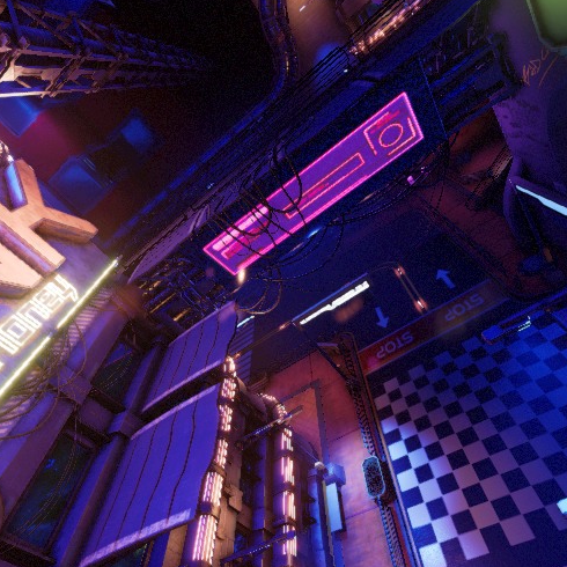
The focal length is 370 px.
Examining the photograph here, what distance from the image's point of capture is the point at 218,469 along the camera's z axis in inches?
533

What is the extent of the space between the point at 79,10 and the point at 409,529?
59.3 meters

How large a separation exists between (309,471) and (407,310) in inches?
550

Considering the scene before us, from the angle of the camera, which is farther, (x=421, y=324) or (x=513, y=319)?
(x=421, y=324)

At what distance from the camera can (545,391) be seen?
694 inches

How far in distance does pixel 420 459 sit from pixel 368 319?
13.3m

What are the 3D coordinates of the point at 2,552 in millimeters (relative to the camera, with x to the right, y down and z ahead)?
(-5966, 5732, 7383)

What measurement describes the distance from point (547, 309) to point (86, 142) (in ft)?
171

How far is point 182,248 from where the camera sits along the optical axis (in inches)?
782

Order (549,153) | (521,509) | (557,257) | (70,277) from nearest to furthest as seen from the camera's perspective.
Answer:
1. (70,277)
2. (521,509)
3. (549,153)
4. (557,257)

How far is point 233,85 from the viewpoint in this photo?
191 feet

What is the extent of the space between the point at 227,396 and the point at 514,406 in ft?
46.2

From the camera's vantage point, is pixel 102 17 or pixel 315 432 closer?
pixel 315 432

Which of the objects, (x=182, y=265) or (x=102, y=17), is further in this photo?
(x=102, y=17)

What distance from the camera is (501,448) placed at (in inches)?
665

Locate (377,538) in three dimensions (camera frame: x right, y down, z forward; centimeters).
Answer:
(454, 1233, 1697)

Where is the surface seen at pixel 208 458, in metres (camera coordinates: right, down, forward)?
(-1.79, 4.23, 8.56)

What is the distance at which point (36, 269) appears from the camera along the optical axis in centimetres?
1166

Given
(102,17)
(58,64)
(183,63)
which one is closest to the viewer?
(58,64)

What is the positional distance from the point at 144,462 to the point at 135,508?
1.51 metres

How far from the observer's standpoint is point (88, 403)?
480 inches

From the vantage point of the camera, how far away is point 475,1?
11.9 meters

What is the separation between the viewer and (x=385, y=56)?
15185mm
